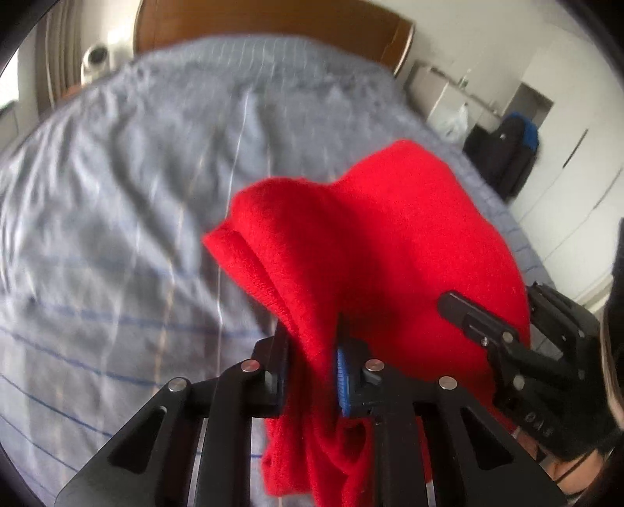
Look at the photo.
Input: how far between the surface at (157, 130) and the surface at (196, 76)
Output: 47.6 centimetres.
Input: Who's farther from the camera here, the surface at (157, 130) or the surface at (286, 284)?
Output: The surface at (157, 130).
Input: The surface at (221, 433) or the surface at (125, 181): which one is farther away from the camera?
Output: The surface at (125, 181).
